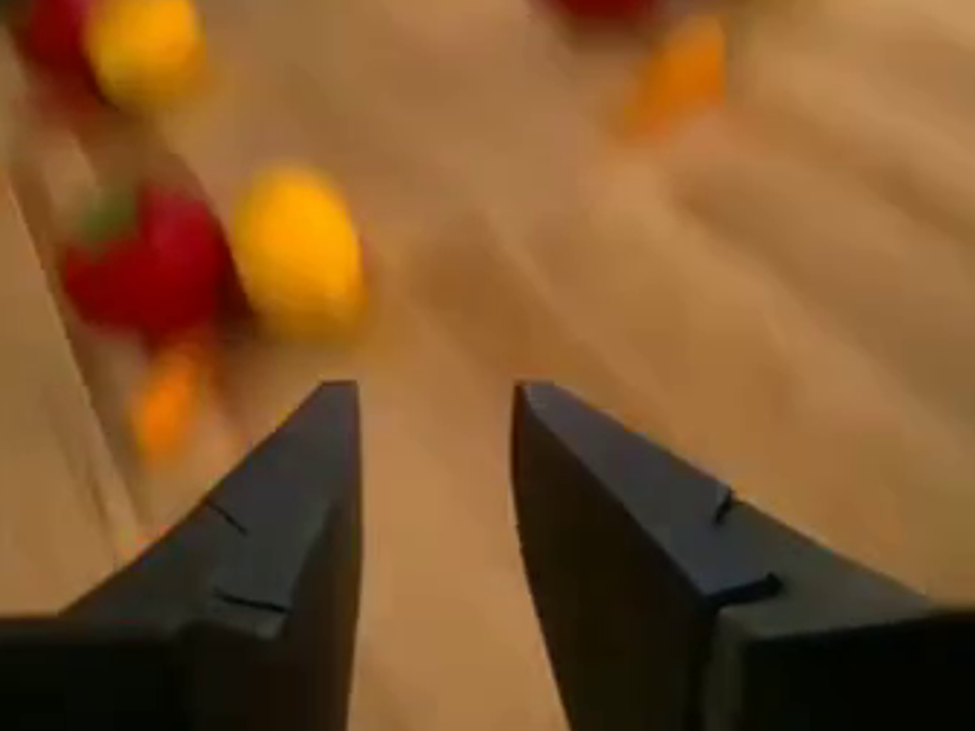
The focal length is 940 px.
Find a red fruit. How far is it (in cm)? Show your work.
Location: (149, 274)
Endpoints: (77, 237), (227, 290)
Size in the image = √((227 − 77)² + (290 − 237)²) = 159 px
Actual size ≈ 6.0 cm
Depth = focal length × actual size ÷ size in the image = 940 × 6.0 ÷ 159 = 35.5 cm
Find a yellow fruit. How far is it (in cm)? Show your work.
Location: (297, 248)
Endpoints: (298, 169), (298, 335)
Size in the image = 335 − 169 = 166 px
Actual size ≈ 6.1 cm
Depth = focal length × actual size ÷ size in the image = 940 × 6.1 ÷ 166 = 34.5 cm
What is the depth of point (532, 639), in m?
0.26
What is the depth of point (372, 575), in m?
0.29
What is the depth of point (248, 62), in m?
0.48
